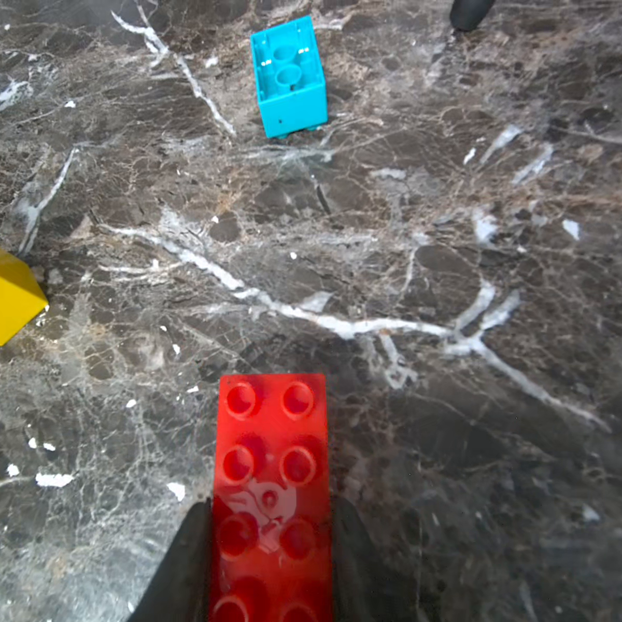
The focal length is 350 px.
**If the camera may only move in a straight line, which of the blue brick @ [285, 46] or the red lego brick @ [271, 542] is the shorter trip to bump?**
The red lego brick.

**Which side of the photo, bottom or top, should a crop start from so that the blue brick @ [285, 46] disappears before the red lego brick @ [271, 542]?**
Top.

